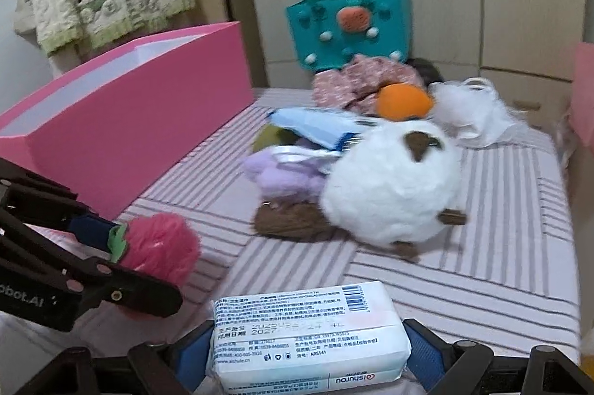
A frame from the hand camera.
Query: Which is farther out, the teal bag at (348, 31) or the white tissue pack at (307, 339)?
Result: the teal bag
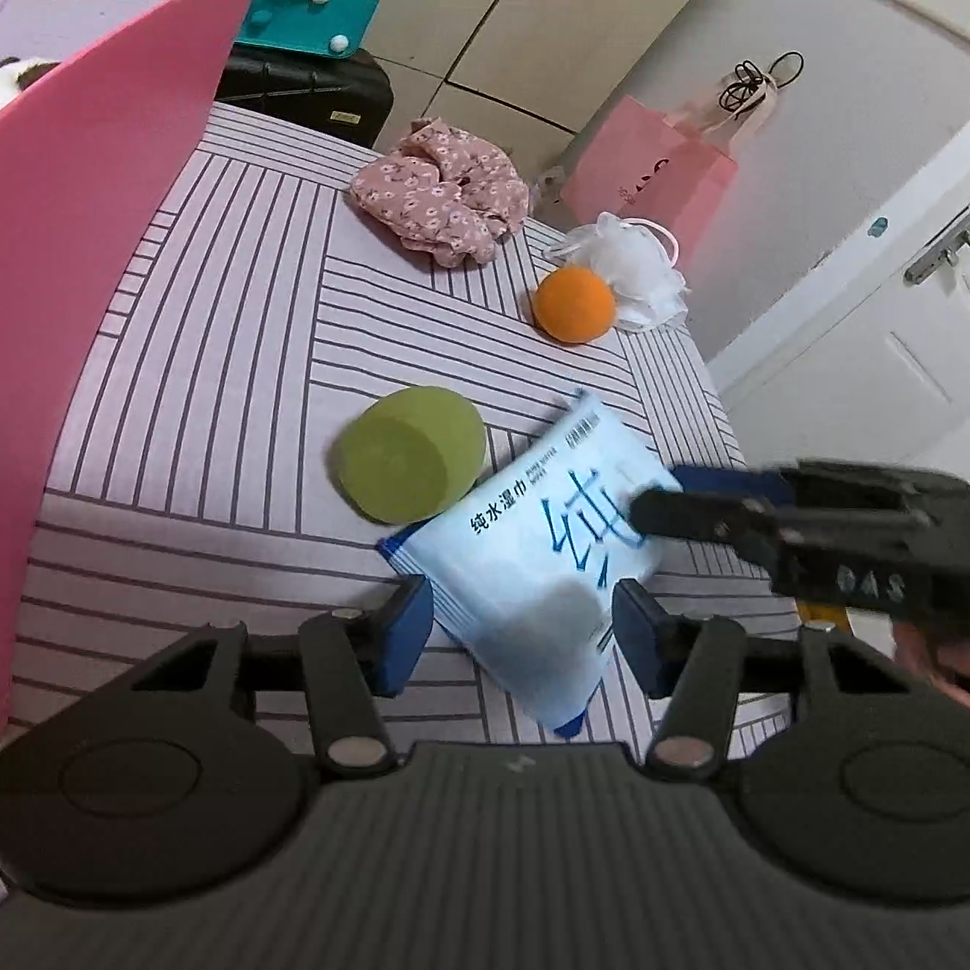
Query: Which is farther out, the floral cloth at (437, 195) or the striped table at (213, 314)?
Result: the floral cloth
